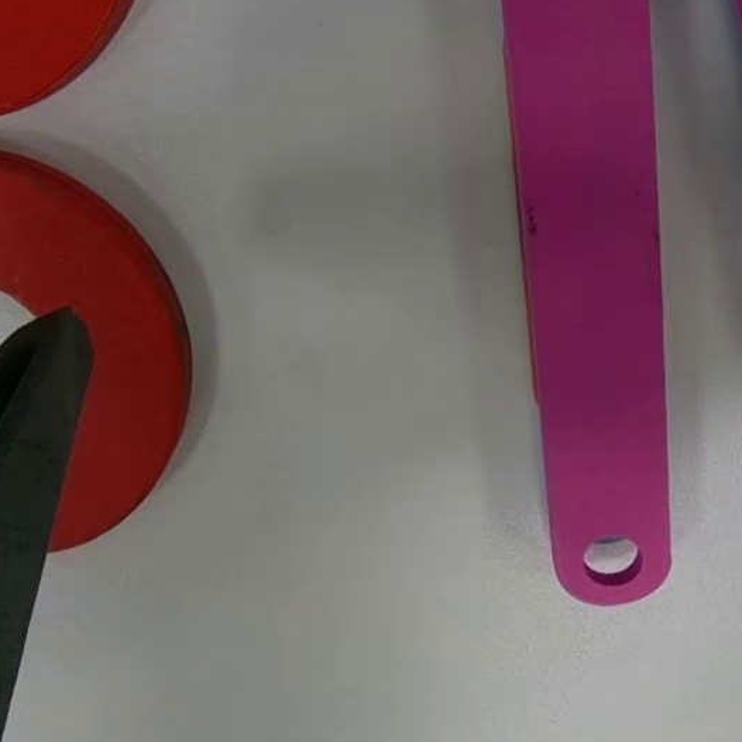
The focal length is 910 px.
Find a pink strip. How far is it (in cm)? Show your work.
Pixel: (600, 360)
Endpoints: (524, 238), (656, 230)
Apparent size = √((656 − 524)² + (238 − 230)²) = 132 px
Real size ≈ 2.0 cm
Distance from the camera = focal length × real size ÷ apparent size = 910 × 2.0 ÷ 132 = 13.8 cm
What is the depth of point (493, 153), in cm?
14.2
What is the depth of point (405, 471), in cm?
16.2
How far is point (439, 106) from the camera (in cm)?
14.0
